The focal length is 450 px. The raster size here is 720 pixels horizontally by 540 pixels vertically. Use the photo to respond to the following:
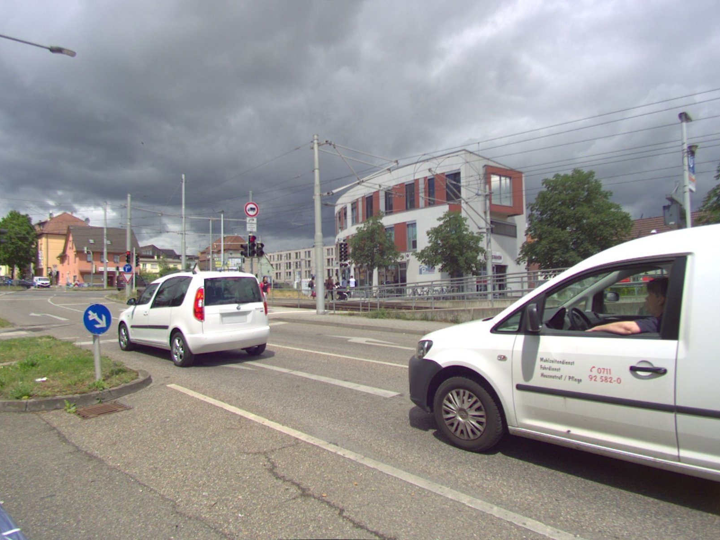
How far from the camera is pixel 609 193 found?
1179 inches

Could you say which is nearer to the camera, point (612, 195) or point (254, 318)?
point (254, 318)

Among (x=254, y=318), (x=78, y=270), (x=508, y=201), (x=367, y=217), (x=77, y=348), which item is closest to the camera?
(x=254, y=318)

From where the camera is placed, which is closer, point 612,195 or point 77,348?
point 77,348

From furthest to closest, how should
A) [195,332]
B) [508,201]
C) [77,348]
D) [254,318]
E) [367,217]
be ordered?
1. [367,217]
2. [508,201]
3. [77,348]
4. [254,318]
5. [195,332]

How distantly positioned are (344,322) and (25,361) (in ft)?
31.0

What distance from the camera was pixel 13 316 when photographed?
20.4 meters

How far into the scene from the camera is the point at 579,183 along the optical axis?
99.5 ft

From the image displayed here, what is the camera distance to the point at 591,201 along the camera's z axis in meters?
30.7

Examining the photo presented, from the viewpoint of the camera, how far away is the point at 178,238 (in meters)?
39.3

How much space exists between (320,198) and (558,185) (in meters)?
20.4

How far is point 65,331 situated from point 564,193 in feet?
95.7

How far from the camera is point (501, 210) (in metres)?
43.8

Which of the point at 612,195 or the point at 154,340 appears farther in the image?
the point at 612,195

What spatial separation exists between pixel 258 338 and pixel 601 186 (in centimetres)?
2907

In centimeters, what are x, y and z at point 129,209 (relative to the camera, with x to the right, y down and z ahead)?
(-1599, -405, 3009)

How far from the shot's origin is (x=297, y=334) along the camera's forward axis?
12763mm

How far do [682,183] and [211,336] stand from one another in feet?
32.9

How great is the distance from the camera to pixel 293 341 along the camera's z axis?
11205 mm

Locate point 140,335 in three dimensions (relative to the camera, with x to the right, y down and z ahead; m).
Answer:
(-4.22, 1.22, 8.39)

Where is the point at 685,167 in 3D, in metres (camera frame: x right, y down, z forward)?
(7.03, -2.17, 10.23)

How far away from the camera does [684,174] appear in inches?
402

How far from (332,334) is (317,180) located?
23.8 ft
